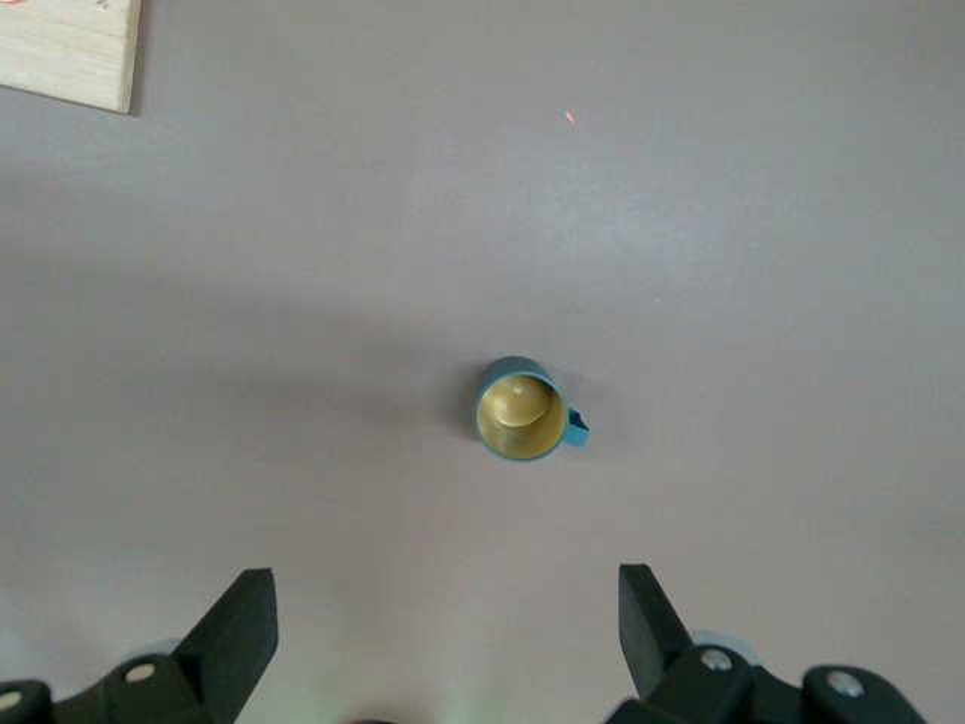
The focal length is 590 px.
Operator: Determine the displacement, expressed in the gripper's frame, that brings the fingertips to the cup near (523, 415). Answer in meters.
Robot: 0.054 meters right, 0.043 meters down, 0.432 meters forward
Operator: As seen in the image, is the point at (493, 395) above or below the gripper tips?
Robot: above
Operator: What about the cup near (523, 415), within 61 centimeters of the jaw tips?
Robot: yes
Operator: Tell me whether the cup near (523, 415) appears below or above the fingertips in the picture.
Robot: above
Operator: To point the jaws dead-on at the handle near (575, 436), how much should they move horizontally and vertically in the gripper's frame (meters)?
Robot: 0.096 meters right, 0.050 meters down
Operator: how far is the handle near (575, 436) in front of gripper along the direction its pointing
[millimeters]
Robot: 368 millimeters
